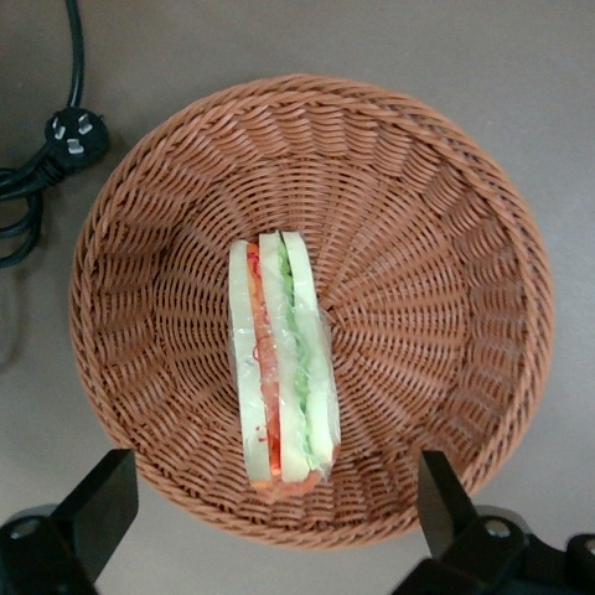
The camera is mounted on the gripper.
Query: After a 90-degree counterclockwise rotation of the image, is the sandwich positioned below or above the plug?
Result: above
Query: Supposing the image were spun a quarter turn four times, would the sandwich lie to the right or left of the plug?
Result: right
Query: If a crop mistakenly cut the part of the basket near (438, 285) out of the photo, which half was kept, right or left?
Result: left
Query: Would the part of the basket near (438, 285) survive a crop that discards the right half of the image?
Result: no
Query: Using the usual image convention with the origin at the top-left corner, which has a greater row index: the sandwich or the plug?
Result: the sandwich
